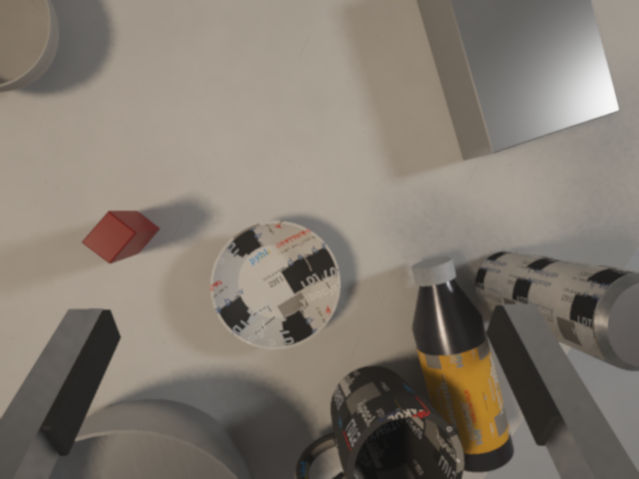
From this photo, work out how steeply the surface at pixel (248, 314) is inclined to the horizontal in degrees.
46
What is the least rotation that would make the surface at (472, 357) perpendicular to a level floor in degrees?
83
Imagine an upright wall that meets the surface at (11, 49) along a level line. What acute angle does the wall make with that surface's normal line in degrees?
0
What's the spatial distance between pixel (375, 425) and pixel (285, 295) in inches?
4
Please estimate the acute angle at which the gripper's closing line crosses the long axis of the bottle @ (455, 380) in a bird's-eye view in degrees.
75
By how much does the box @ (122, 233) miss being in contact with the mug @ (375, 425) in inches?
7
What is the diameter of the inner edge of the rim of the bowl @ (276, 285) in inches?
3
